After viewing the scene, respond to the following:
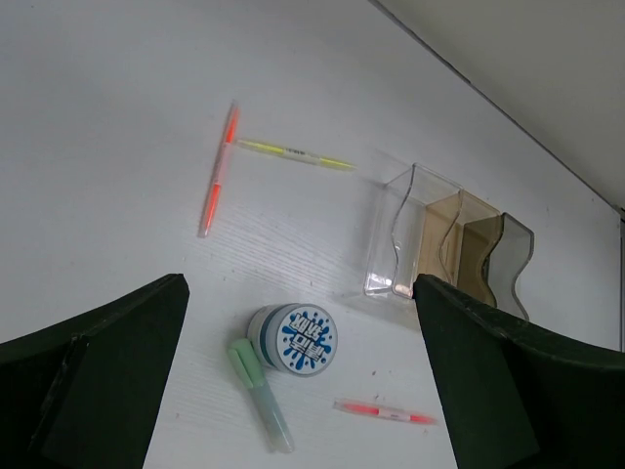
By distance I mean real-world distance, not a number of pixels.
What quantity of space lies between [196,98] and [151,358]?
1.115 ft

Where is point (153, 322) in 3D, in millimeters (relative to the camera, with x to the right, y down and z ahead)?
(-51, 26, 120)

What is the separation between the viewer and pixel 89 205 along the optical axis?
33.0 centimetres

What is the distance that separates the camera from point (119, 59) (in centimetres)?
36.3

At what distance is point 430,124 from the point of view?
1.862 ft

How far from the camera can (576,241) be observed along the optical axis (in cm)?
72.1

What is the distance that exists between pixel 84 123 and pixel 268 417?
0.324m

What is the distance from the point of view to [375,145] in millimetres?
507

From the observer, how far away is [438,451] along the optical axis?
474mm

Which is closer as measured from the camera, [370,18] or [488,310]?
[488,310]

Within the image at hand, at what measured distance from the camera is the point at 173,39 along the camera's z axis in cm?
39.3

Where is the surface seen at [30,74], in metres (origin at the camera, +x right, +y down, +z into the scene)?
(-0.244, -0.142, 0.325)

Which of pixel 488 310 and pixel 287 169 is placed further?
pixel 287 169

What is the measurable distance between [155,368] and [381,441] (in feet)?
1.275

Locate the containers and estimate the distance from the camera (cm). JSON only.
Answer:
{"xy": [400, 235], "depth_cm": 50.2}

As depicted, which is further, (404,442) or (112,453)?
(404,442)

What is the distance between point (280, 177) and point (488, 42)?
1.369 feet

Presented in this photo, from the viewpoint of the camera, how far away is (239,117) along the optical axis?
1.362ft
